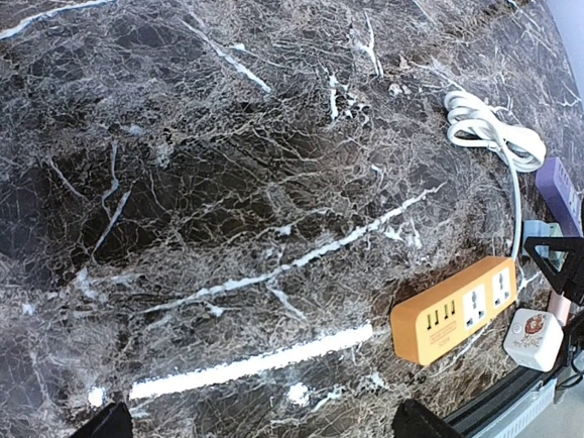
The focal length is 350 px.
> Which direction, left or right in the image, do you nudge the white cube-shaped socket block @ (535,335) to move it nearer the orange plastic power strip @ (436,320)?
Left.
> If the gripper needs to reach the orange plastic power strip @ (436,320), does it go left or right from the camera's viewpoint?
Right.
